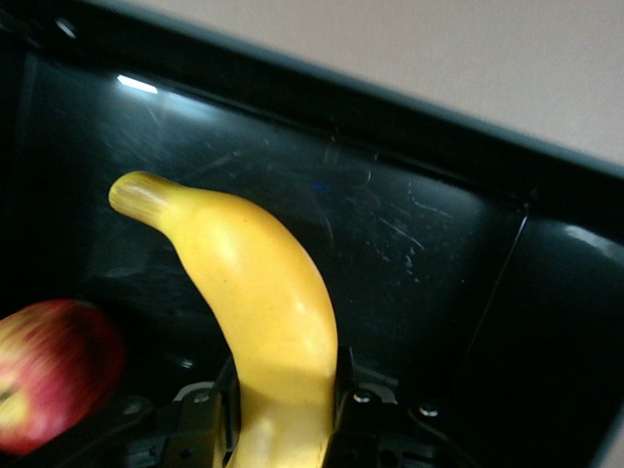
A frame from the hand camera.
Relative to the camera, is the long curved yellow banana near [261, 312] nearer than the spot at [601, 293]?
yep
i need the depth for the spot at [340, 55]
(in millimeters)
That's 207 millimeters.
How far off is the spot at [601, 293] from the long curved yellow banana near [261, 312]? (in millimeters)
They're about 165 millimeters apart.
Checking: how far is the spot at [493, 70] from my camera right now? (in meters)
About 0.204 meters.
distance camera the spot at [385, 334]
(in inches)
I'd say 9.4 inches.
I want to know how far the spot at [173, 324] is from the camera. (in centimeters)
It's 24.2 centimeters away.
